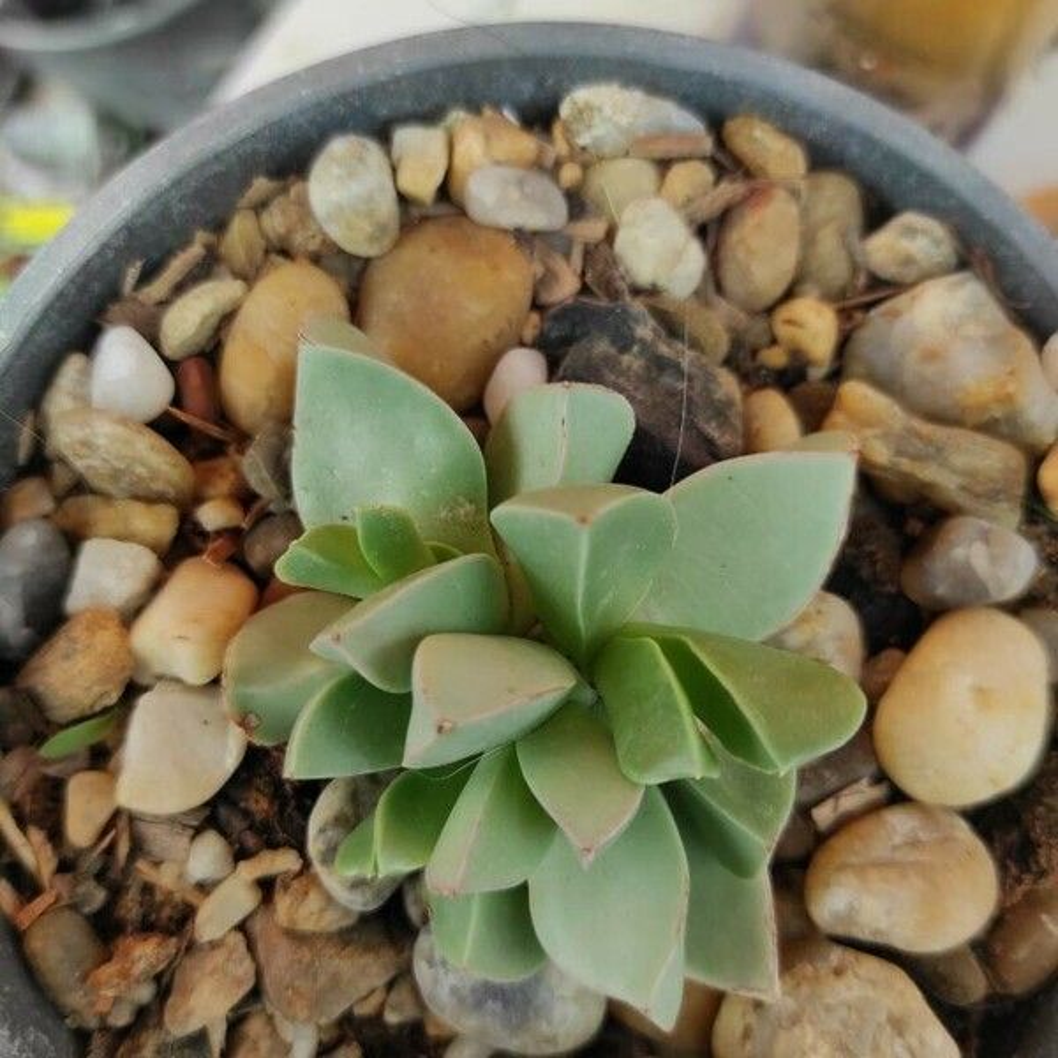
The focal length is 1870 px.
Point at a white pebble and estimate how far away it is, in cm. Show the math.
Pixel: (111, 577)
Edges: (67, 591), (161, 563)
Apparent size = sqrt((161 - 67)**2 + (591 - 563)**2) = 98 px
Physical size ~ 1.2 cm
Depth = focal length * physical size / apparent size = 1870 * 1.2 / 98 = 22.9 cm
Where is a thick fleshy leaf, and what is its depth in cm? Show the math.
Pixel: (619, 912)
Edges: (621, 998), (644, 794)
Apparent size = sqrt((644 - 621)**2 + (998 - 794)**2) = 205 px
Physical size ~ 2.2 cm
Depth = focal length * physical size / apparent size = 1870 * 2.2 / 205 = 20.1 cm
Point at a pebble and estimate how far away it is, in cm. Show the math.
Pixel: (967, 711)
Edges: (921, 799), (1013, 618)
Apparent size = sqrt((1013 - 921)**2 + (799 - 618)**2) = 203 px
Physical size ~ 2.5 cm
Depth = focal length * physical size / apparent size = 1870 * 2.5 / 203 = 23.0 cm
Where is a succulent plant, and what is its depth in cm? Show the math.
Pixel: (552, 672)
Edges: (304, 350), (774, 984)
Apparent size = sqrt((774 - 304)**2 + (984 - 350)**2) = 789 px
Physical size ~ 8.7 cm
Depth = focal length * physical size / apparent size = 1870 * 8.7 / 789 = 20.6 cm
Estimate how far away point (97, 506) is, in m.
0.241
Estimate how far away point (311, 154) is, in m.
0.250
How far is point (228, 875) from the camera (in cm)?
23.1
